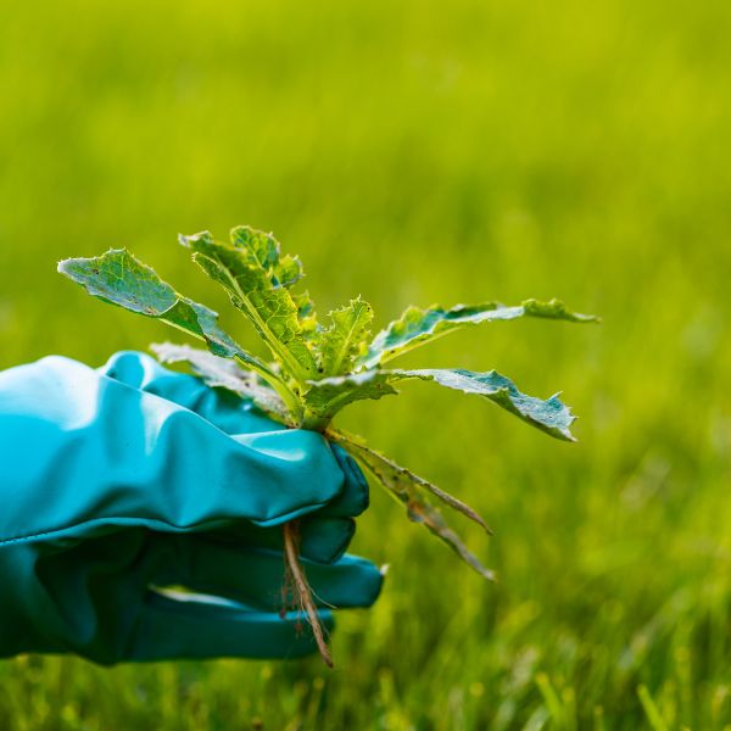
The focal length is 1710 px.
The z-distance from the camera to the uprooted plant at (318, 362) is 58 cm.
Comparing the green leaf at (448, 378) with the spot at (127, 578), the nearer to the camera is the green leaf at (448, 378).
The 3D distance between the green leaf at (448, 378) and the uprooted plant at (318, 362) comes to 5 cm.
Measured in 3D, the distance from the spot at (127, 578) to the plant root at (303, 587) is 10 cm.
The straight-line distance between the spot at (251, 400) and the spot at (127, 484) is 7 cm.
